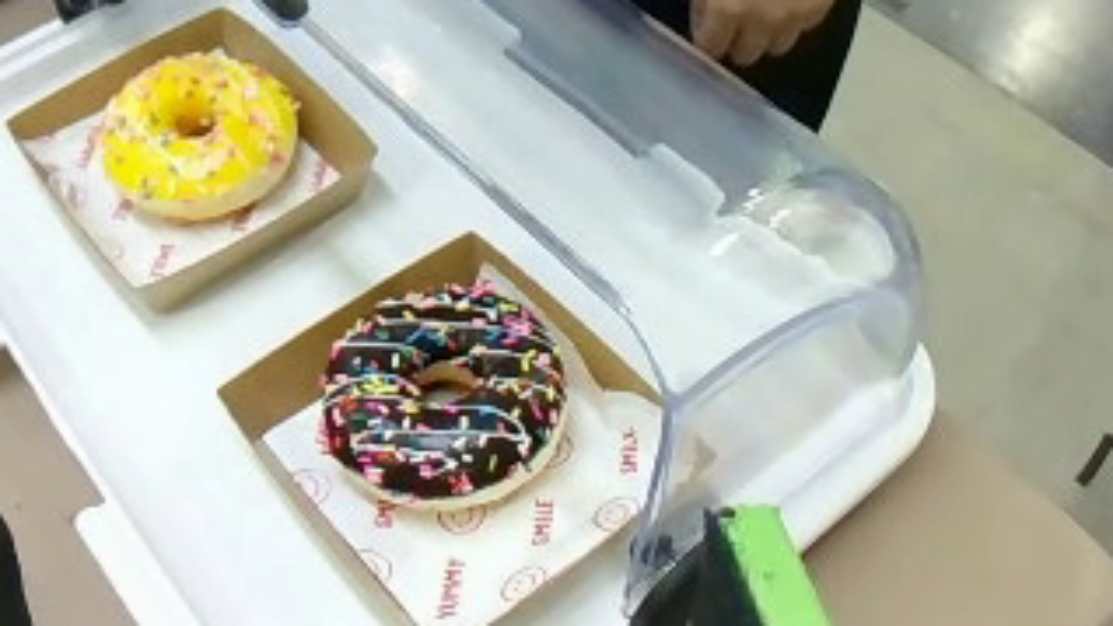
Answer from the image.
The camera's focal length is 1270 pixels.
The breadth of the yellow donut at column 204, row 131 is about 9.2 cm.
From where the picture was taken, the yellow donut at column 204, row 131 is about 60.3 cm away.
